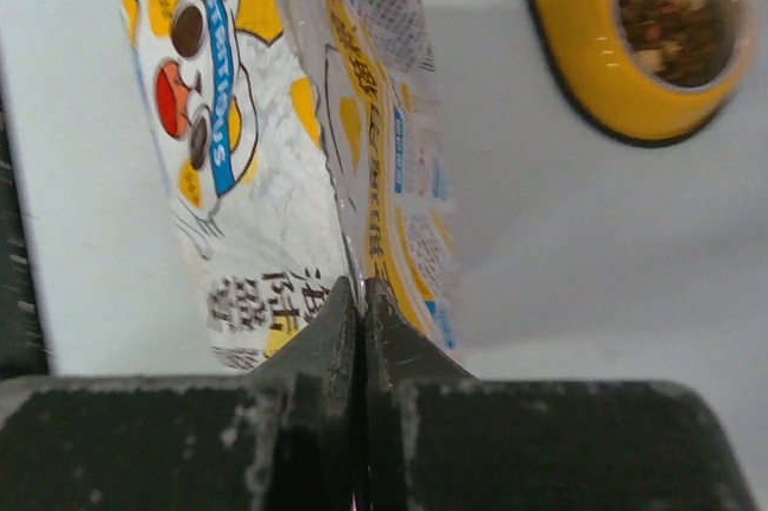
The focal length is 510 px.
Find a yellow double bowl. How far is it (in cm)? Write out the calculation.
Pixel: (649, 113)
Edge pixels: (545, 44), (750, 44)
Apparent size = 750 - 545 = 205 px
True size ~ 18.3 cm
Distance from the camera = focal length * true size / apparent size = 510 * 18.3 / 205 = 45.5 cm
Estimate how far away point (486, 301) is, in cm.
42.7
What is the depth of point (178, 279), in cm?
37.5
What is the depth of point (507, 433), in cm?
3.2
